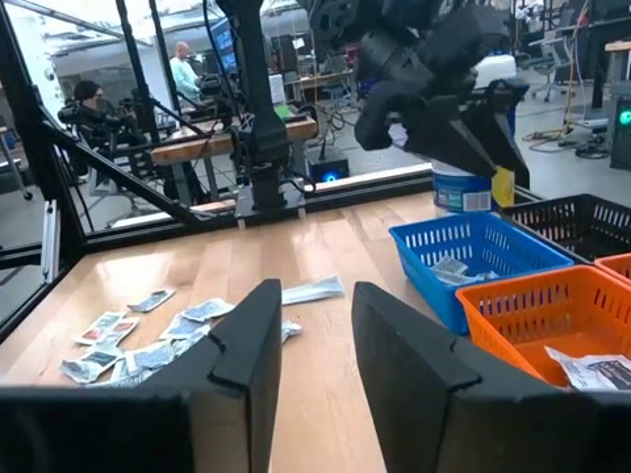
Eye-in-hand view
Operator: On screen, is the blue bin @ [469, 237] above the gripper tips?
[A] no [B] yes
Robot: B
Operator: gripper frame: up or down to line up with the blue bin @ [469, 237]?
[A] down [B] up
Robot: A
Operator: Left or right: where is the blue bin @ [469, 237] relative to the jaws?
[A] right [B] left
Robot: A
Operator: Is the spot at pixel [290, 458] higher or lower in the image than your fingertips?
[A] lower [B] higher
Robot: A
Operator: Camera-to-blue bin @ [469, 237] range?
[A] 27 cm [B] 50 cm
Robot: B
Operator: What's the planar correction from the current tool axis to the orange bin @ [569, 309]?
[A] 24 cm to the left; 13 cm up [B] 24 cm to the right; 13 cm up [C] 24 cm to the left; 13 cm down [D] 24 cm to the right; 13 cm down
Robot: D
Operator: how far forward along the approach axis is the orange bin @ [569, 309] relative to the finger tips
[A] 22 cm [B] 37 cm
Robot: A
